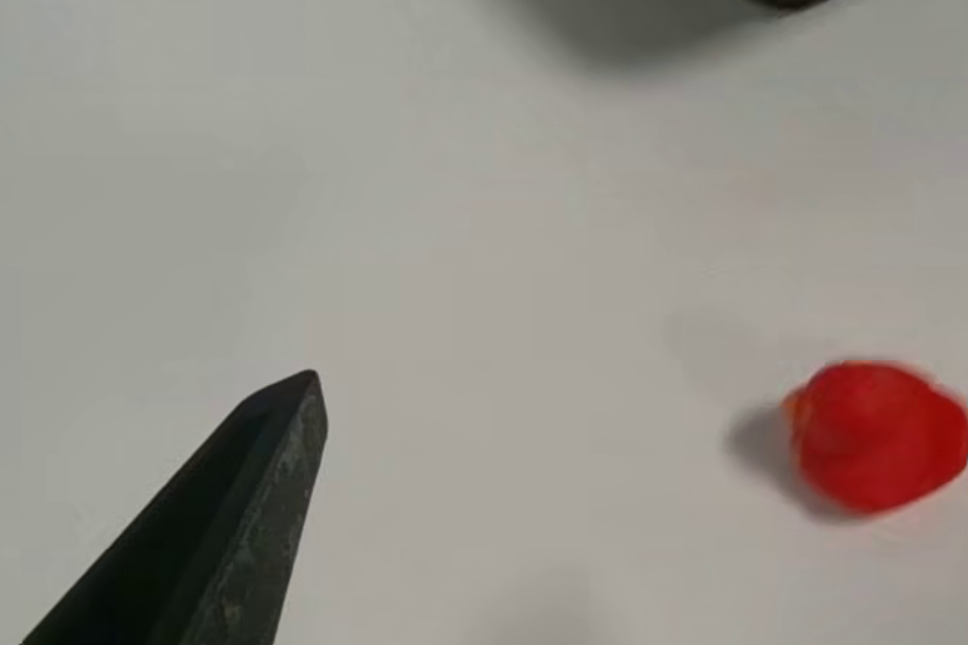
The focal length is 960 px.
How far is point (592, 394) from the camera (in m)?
0.318
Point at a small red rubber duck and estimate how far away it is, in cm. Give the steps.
Pixel: (877, 436)
Opposite edges: (796, 471), (953, 393)
Apparent size = √((953 - 796)² + (471 - 393)²) = 175 px
Actual size ≈ 5.0 cm
Depth = focal length × actual size / apparent size = 960 × 5.0 / 175 = 27.4 cm
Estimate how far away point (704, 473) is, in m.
0.301
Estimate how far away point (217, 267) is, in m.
0.365
